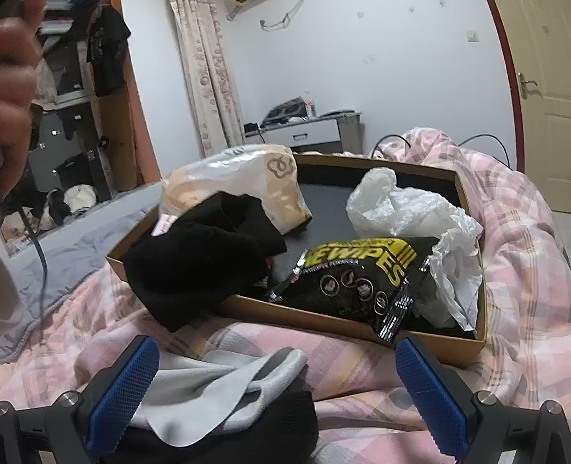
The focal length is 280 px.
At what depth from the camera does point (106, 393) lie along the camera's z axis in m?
0.062

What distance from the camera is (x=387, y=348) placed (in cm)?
14.4

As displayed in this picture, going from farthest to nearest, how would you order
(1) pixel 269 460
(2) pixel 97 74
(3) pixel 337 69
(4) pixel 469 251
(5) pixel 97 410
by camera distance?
(3) pixel 337 69
(2) pixel 97 74
(4) pixel 469 251
(1) pixel 269 460
(5) pixel 97 410

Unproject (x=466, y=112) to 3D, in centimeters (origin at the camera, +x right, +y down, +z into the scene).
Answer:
(128.2, -88.1, 160.6)

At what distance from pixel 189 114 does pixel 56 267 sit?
1.669m

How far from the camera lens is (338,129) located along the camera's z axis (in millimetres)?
1791

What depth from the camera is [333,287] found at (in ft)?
0.510

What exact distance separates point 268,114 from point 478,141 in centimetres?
166.8

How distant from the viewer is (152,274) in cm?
15.2

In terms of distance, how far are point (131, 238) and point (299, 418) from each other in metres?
0.232

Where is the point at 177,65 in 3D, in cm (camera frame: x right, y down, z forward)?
(-76.0, -123.7, 172.0)

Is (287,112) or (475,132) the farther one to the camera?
(287,112)

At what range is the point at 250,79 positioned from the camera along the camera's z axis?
7.722 feet

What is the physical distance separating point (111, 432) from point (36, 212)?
2.051 meters

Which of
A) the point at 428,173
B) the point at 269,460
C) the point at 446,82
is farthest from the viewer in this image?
the point at 446,82

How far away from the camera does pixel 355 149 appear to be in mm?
2013

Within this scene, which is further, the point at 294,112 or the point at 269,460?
the point at 294,112

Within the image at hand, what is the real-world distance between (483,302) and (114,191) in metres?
2.077

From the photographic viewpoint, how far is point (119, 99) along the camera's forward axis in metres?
1.582

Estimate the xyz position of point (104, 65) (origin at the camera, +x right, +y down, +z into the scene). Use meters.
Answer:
(-1.126, -1.107, 1.321)

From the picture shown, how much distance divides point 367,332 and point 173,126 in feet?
6.492

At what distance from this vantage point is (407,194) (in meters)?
0.175

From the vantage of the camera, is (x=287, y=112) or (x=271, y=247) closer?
(x=271, y=247)
